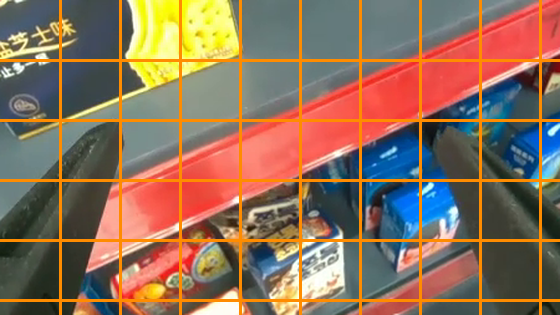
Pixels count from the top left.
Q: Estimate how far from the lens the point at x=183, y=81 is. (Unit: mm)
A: 276 mm
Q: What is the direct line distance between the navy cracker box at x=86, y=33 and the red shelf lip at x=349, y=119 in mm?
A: 168 mm
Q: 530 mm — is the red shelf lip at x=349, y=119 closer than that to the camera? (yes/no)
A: Yes
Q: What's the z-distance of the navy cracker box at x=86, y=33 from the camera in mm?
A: 231 mm
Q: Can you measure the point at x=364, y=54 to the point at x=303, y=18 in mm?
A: 66 mm
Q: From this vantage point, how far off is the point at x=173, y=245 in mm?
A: 551 mm
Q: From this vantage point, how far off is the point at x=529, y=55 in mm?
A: 299 mm
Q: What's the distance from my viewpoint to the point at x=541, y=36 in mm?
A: 297 mm
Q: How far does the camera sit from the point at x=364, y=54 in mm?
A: 270 mm
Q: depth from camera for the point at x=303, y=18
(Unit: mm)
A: 309 mm
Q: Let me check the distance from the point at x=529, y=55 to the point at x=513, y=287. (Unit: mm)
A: 262 mm
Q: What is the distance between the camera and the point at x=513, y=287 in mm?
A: 91 mm
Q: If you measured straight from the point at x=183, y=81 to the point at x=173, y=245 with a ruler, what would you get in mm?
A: 335 mm
